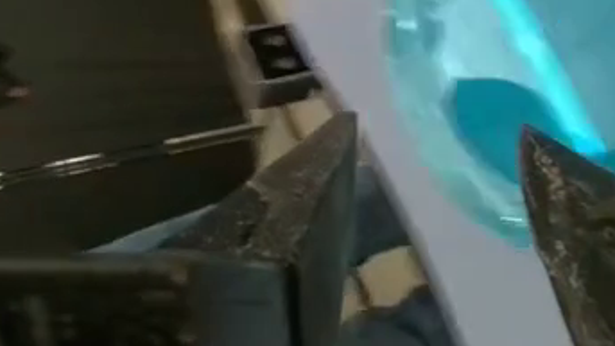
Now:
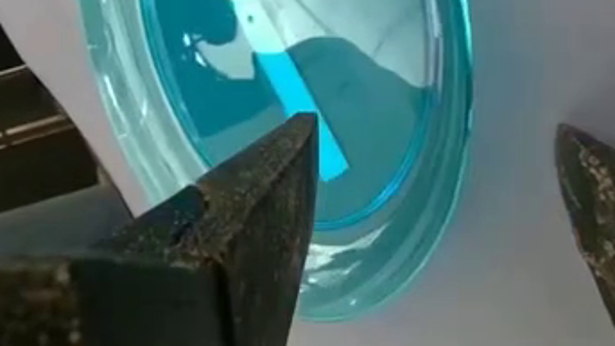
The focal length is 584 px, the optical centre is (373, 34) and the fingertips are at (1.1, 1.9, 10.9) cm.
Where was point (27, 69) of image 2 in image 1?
[316, 73]
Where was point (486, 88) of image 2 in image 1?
out of view
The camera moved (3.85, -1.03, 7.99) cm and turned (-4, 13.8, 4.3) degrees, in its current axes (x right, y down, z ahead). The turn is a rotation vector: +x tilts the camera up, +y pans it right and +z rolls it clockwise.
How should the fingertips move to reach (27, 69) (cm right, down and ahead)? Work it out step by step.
In image 1: (316, 73)
Lens distortion: small
With the camera's turn undone = (316, 73) rotated by (4, -13.8, -4.3) degrees = (170, 43)
Disparity in x = 170 - 27 = 143 px
Pixels from centre = 170 - 373 = -203 px
Depth = (focal length * move right - pixels from centre * move ahead) / disparity = (584 * 3.85 - (-203) * 7.99) / 143 = (2248.4 - (-1621.97)) / 143 = 3870.37 / 143 = 27.1 cm
Right of the camera = (x - centre x) * depth / focal length = (27 - 373) * 27.1 / 584 = -16.1 cm
Down from the camera = (y - centre y) * depth / focal length = (69 - 34) * 27.1 / 584 = 1.6 cm
Offset = (right, down, depth) - fingertips = (-16.1, 1.6, 27.1) - (1.1, 1.9, 10.9) = (-17.2, -0.3, 16.2) cm
Between the fingers? no
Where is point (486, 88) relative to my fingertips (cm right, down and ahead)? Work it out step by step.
In image 1: out of view, so can't triangulate
Estimated depth ~ 11.6 cm
Right of the camera = (x - centre x) * depth / focal length = (486 - 373) * 11.6 / 584 = 2.2 cm
Down from the camera = (y - centre y) * depth / focal length = (88 - 34) * 11.6 / 584 = 1.1 cm
Offset = (right, down, depth) - fingertips = (2.2, 1.1, 11.6) - (1.1, 1.9, 10.9) = (1.1, -0.8, 0.7) cm
Between the fingers? maybe
